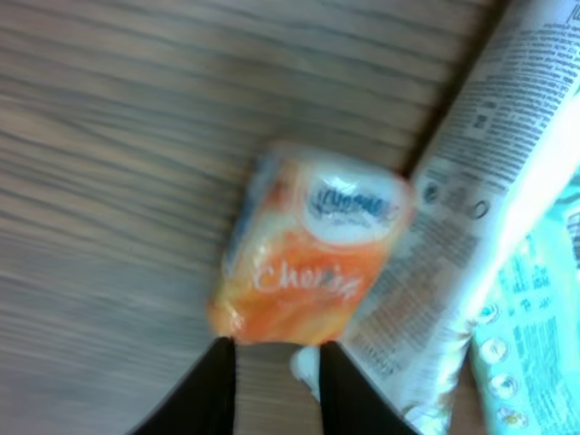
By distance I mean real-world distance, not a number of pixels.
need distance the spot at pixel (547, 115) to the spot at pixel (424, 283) 65 millimetres.
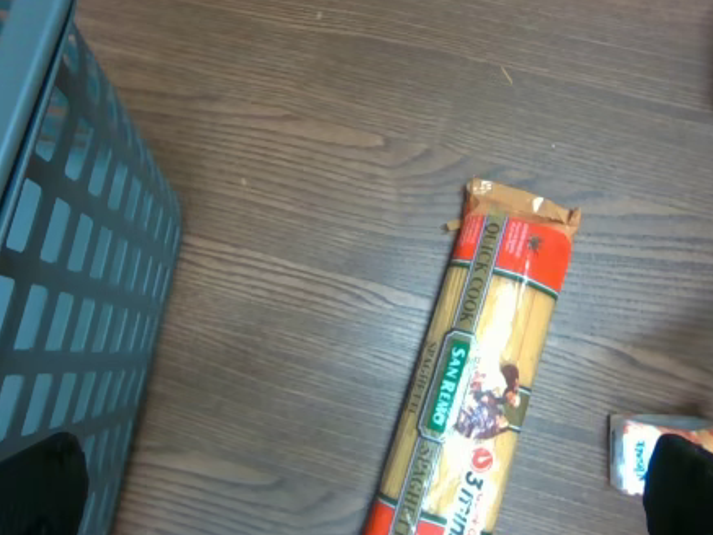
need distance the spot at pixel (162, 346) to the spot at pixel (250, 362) 71 millimetres.
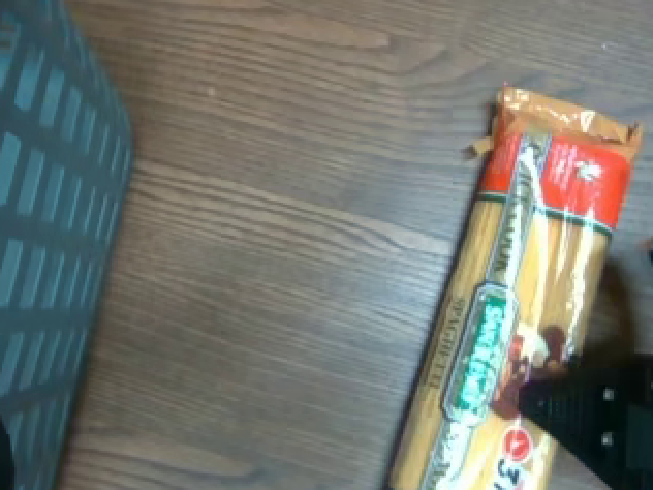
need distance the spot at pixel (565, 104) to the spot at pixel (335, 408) 235 millimetres.
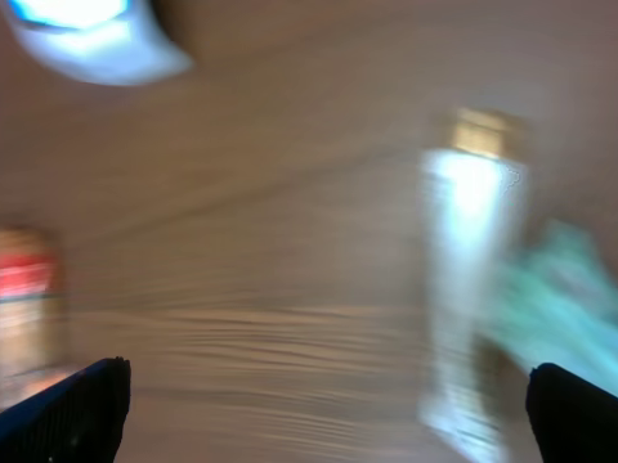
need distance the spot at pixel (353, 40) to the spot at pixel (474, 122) 110 millimetres.
